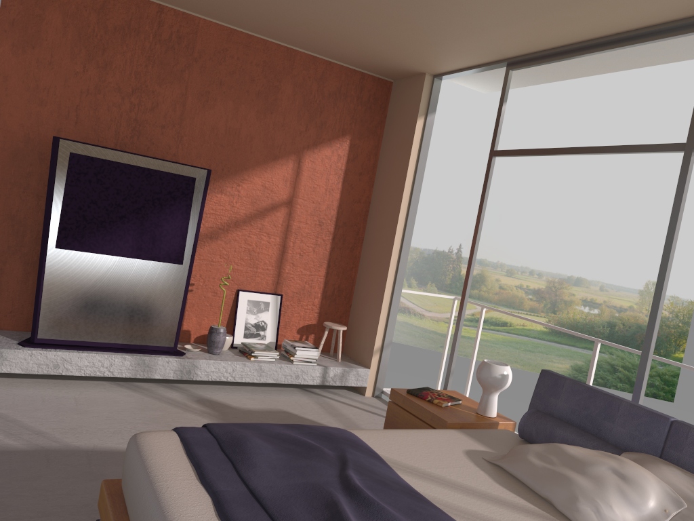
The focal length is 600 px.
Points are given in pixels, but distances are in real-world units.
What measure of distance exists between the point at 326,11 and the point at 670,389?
21.1m

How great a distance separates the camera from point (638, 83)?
21.1 m

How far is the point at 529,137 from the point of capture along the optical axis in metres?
21.8

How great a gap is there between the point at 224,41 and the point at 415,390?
137 inches

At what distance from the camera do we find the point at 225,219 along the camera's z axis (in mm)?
5563

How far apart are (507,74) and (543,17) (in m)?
0.97

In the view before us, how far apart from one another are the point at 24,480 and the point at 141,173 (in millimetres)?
2488

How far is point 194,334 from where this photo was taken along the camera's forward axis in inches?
219

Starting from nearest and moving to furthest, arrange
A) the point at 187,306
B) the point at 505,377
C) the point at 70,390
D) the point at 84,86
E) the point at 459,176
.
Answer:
the point at 505,377
the point at 70,390
the point at 84,86
the point at 187,306
the point at 459,176

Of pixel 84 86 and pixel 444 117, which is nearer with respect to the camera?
pixel 84 86

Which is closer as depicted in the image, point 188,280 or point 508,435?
point 508,435

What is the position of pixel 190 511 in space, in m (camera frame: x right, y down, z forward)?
(-0.51, 0.83, 1.97)

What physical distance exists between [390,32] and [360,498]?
3.73 meters

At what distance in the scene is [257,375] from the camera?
5.29 m

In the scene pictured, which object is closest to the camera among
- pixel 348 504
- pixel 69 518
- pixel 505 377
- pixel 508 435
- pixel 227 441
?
pixel 348 504

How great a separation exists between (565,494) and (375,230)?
385 cm

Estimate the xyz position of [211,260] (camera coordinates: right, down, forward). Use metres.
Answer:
(-1.26, 0.00, 5.55)

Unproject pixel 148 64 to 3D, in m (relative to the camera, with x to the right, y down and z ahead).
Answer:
(-1.68, -1.65, 5.07)

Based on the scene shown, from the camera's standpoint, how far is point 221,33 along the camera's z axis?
5323 millimetres

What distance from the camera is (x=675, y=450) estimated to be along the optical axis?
9.31 ft

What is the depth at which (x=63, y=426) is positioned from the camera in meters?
3.85

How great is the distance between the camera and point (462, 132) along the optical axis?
2221 centimetres

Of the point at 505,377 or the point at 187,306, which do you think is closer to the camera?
the point at 505,377
